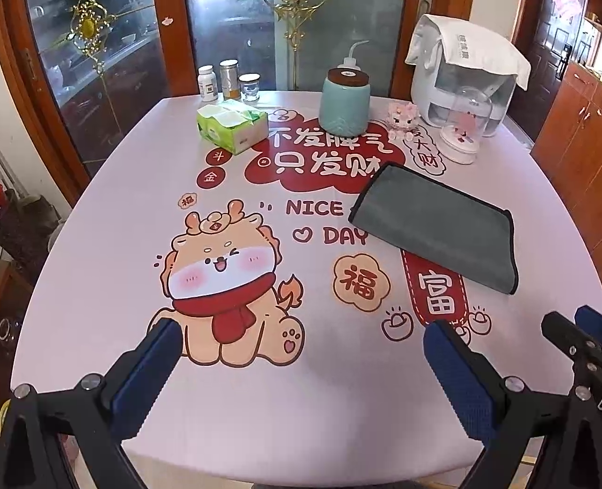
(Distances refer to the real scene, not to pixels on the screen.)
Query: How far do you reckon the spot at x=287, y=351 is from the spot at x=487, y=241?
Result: 0.37 m.
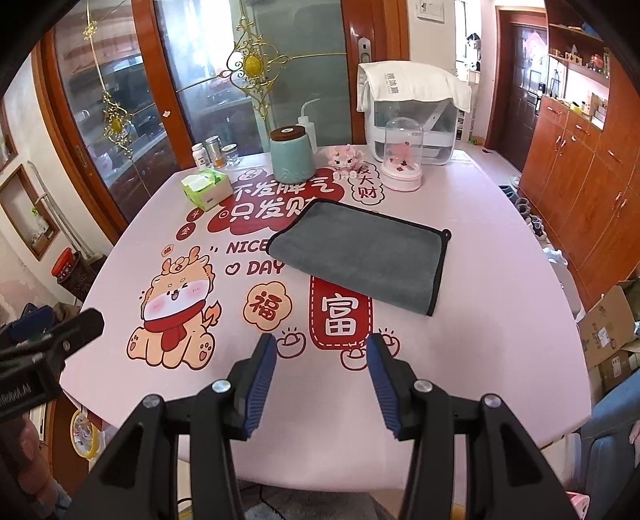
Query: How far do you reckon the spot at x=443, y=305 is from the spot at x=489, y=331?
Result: 0.09 m.
